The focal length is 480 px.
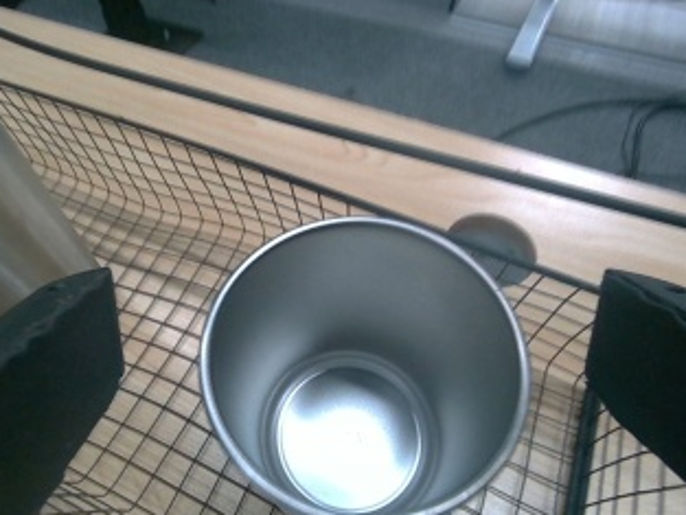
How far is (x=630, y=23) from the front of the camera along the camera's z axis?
1547 millimetres

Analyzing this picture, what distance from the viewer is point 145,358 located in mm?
230

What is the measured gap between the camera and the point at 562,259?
26.9cm

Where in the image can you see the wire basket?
(178, 224)

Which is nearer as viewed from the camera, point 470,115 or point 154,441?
point 154,441

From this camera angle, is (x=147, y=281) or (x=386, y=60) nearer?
(x=147, y=281)

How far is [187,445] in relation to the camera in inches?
8.19

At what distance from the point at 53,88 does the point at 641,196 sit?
16.37 inches

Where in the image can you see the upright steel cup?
[362,373]

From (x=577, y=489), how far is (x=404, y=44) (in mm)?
1492

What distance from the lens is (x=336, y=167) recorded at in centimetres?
30.6

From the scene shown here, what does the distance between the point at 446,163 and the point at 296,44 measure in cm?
150.1

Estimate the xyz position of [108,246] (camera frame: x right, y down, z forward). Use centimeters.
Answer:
(-13.6, -0.6, 26.8)

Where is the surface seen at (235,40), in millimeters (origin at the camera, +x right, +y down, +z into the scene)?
(-346, -698, 1505)

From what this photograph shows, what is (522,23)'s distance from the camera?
155.1cm

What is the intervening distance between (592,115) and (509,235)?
4.069ft

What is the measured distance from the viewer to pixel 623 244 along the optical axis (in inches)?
10.80

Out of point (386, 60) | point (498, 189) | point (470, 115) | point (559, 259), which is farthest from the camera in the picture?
point (386, 60)

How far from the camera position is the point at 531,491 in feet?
0.664
